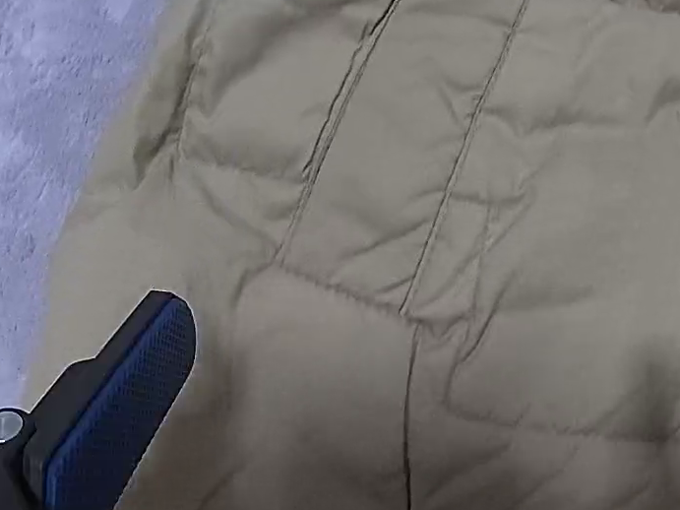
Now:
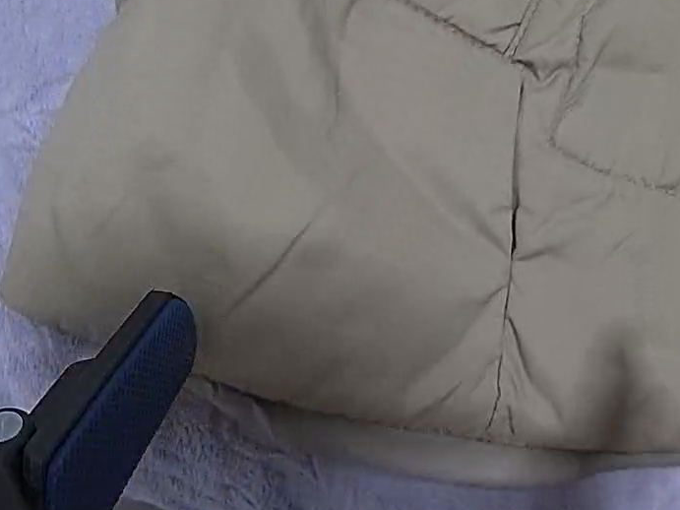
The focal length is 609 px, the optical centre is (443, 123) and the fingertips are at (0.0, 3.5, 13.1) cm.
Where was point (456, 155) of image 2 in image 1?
[345, 427]
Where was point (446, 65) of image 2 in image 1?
[336, 334]
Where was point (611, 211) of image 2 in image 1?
[518, 463]
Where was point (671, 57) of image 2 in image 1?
[597, 276]
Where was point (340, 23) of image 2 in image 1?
[230, 309]
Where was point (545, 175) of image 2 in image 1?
[438, 440]
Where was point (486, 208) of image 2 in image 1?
[377, 475]
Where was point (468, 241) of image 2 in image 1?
[361, 506]
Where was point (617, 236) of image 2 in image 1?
[523, 489]
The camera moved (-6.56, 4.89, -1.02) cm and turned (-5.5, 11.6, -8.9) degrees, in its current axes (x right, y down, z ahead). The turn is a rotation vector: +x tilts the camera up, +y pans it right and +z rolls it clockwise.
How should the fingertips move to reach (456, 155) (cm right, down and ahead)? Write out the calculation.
Same point in image 1: (345, 427)
Lens distortion: large, but it has little effect on this depth
Corrected for the turn = (345, 427) rotated by (5.5, -11.6, 8.9) degrees = (176, 345)
Shift in x = 176 - 456 = -280 px
Pixels from centre = 176 - 443 = -267 px
Depth = (focal length * move right - pixels from centre * move ahead) / shift = (609 * (-6.56) - (-267) * (-1.02)) / (-280) = (-3995.04 - 272.34) / (-280) = -4267.38 / (-280) = 15.2 cm
Right of the camera = (x - centre x) * depth / focal length = (456 - 443) * 15.2 / 609 = 0.3 cm
Down from the camera = (y - centre y) * depth / focal length = (155 - 123) * 15.2 / 609 = 0.8 cm
Offset = (right, down, depth) - fingertips = (0.3, 0.8, 15.2) - (0.0, 3.5, 13.1) = (0.3, -2.7, 2.1) cm
Between the fingers? no
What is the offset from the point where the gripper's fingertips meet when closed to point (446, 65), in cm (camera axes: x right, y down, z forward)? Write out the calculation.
Same point in image 1: (336, 334)
Lens distortion: small
Corrected for the turn = (336, 334) rotated by (5.5, -11.6, 8.9) degrees = (179, 252)
Shift in x = 179 - 446 = -267 px
Pixels from centre = 179 - 443 = -264 px
Depth = (focal length * move right - pixels from centre * move ahead) / shift = (609 * (-6.56) - (-264) * (-1.02)) / (-267) = (-3995.04 - 269.28) / (-267) = -4264.32 / (-267) = 16.0 cm
Right of the camera = (x - centre x) * depth / focal length = (446 - 443) * 16.0 / 609 = 0.1 cm
Down from the camera = (y - centre y) * depth / focal length = (65 - 123) * 16.0 / 609 = -1.5 cm
Offset = (right, down, depth) - fingertips = (0.1, -1.5, 16.0) - (0.0, 3.5, 13.1) = (0.1, -5.0, 2.9) cm
Between the fingers? no
